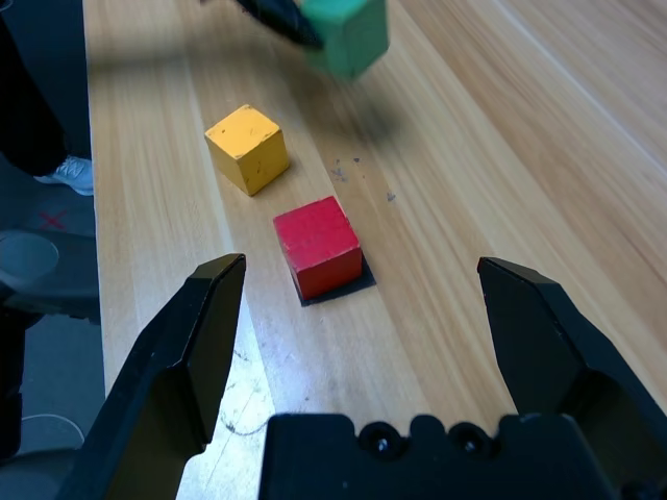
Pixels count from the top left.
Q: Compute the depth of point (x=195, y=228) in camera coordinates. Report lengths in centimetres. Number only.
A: 30.0
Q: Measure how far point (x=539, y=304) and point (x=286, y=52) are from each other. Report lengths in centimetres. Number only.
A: 38.0
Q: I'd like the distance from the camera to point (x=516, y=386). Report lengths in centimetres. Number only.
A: 10.5
